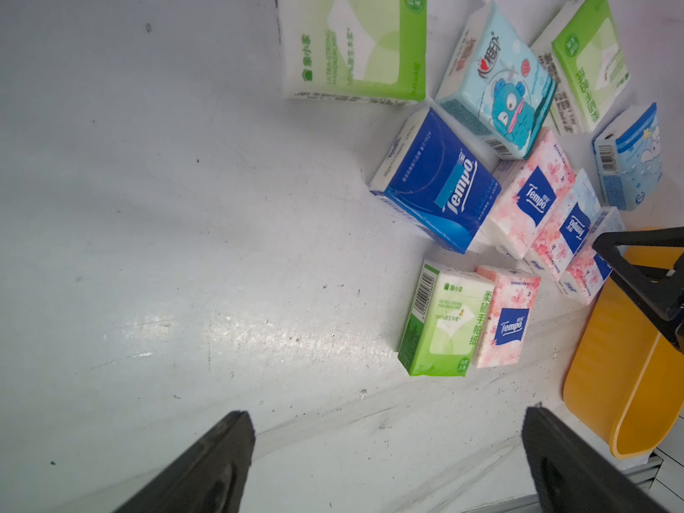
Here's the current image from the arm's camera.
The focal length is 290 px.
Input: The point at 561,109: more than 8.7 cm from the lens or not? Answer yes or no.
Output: Yes
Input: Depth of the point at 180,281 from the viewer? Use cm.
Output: 16.0 cm
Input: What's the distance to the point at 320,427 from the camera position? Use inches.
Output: 8.4 in
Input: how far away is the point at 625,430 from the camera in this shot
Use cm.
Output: 30.1 cm
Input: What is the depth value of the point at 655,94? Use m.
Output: 0.251 m
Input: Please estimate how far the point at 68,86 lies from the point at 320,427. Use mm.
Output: 221 mm
